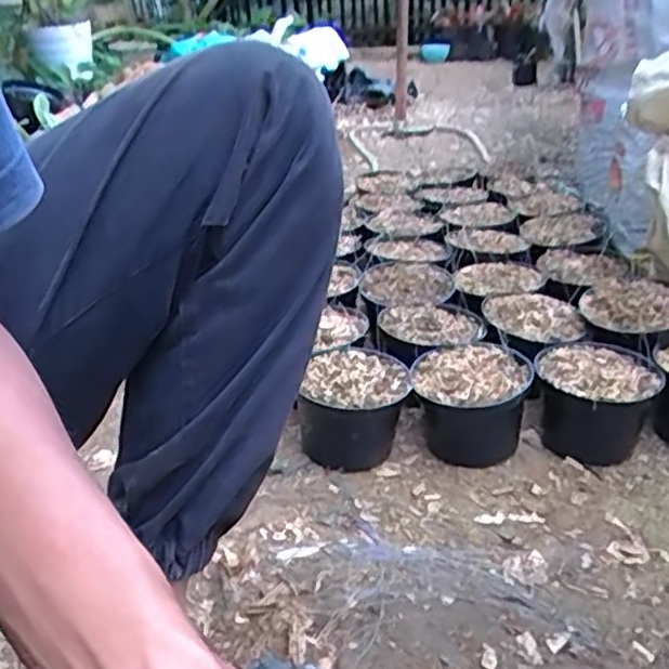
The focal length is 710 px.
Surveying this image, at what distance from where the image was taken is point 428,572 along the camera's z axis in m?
0.712

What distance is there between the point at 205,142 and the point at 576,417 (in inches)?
23.97

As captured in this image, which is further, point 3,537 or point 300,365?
point 300,365

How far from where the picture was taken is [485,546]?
750 millimetres

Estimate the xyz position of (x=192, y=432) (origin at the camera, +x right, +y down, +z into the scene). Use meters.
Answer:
(-0.098, 0.068, 0.491)

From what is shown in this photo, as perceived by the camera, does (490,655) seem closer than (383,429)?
Yes

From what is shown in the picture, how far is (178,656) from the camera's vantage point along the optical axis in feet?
0.823

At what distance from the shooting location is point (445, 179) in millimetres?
1678

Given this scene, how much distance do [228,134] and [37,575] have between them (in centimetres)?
26.7

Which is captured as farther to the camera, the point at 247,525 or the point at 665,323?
the point at 665,323

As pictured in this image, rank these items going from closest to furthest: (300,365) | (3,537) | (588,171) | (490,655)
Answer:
(3,537)
(300,365)
(490,655)
(588,171)

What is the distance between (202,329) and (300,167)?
121 mm

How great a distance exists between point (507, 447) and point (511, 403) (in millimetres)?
76

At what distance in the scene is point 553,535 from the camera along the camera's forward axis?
2.510 ft

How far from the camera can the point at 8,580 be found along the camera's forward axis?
275 millimetres

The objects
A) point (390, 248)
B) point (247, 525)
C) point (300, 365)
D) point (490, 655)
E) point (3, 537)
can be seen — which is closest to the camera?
point (3, 537)

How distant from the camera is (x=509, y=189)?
1.547 metres

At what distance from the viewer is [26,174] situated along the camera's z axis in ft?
1.085

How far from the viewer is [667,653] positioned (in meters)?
0.632

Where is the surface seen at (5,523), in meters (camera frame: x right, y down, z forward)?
(-0.130, 0.075, 0.280)

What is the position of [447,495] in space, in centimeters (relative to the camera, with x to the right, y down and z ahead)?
(13.2, 18.7, 82.6)

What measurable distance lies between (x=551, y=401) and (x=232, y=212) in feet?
1.948

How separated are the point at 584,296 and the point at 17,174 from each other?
84.1cm
